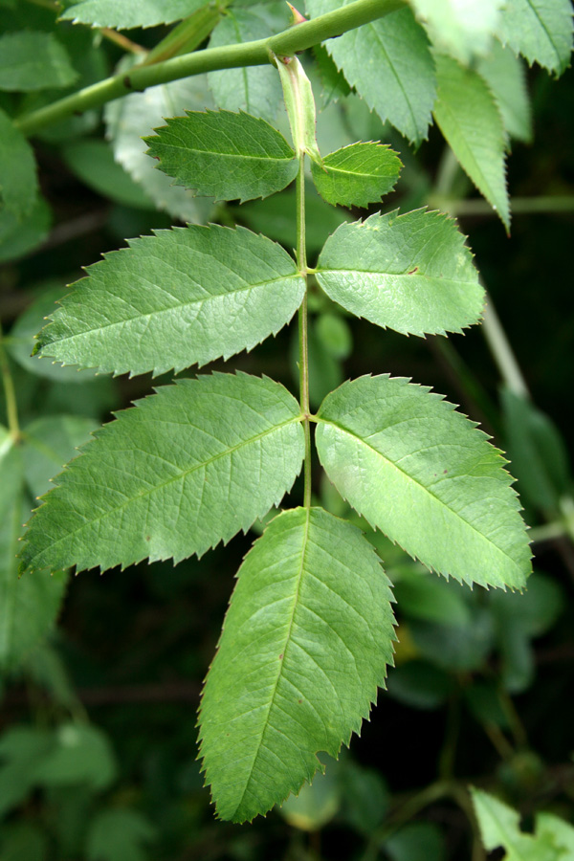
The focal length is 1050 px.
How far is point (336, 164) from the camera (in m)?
0.134
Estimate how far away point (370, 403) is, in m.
0.133
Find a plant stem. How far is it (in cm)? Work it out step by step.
Pixel: (302, 324)
Endpoints: (299, 152), (308, 505)
Size in pixels = √((308 − 299)² + (505 − 152)²) = 353 px
Real size ≈ 4.6 cm
Depth = focal length × real size / size in pixels = 1050 × 4.6 / 353 = 13.7 cm
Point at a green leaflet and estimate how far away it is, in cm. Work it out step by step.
Pixel: (295, 660)
Endpoints: (237, 821), (341, 522)
Size in pixels = √((341 − 237)² + (821 − 522)²) = 317 px
Real size ≈ 3.8 cm
Depth = focal length × real size / size in pixels = 1050 × 3.8 / 317 = 12.6 cm
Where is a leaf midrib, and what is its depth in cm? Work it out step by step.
Pixel: (282, 660)
Endpoints: (233, 815), (308, 508)
Size in pixels = √((308 − 233)² + (815 − 508)²) = 316 px
Real size ≈ 3.8 cm
Depth = focal length × real size / size in pixels = 1050 × 3.8 / 316 = 12.6 cm
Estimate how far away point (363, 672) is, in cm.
12.5
